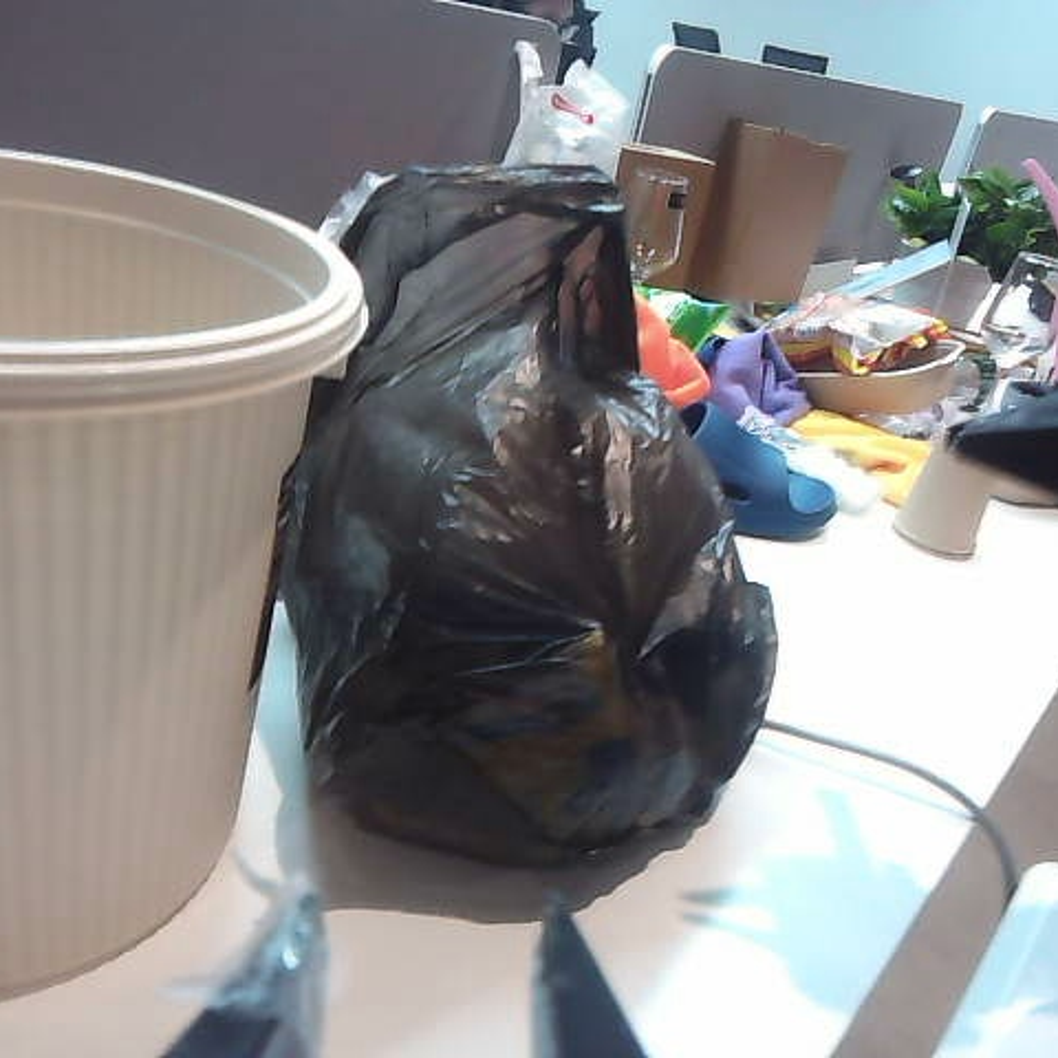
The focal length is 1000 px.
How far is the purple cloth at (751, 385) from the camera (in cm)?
104.7
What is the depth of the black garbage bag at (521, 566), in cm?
45.5
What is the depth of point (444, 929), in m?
0.43
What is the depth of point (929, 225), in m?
1.51
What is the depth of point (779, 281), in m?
1.43
